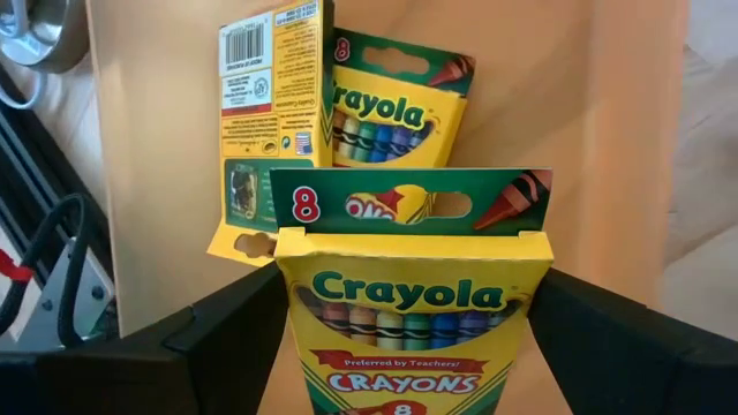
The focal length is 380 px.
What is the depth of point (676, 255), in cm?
13.1
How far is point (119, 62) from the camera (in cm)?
22.8
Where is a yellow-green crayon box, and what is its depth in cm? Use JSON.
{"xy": [411, 293], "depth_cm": 9.5}
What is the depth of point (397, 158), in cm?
15.1
